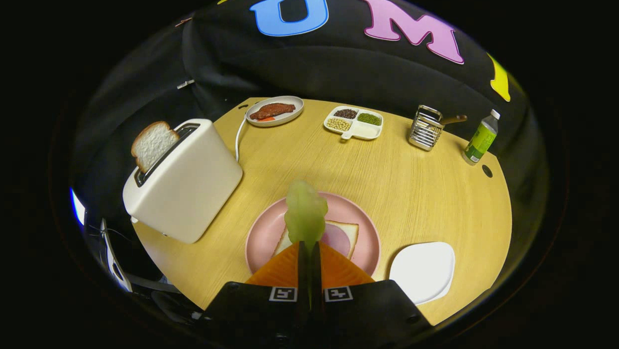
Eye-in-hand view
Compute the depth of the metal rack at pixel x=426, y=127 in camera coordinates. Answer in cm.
~31.8 cm
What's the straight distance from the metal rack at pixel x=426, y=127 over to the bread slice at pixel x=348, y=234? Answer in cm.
~35.1 cm
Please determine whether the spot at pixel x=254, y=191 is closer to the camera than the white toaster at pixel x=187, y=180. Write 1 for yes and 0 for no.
0
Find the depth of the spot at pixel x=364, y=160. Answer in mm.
~350 mm
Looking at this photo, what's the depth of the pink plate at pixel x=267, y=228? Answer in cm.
~24.0 cm
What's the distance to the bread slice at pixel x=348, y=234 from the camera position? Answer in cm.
~22.1 cm
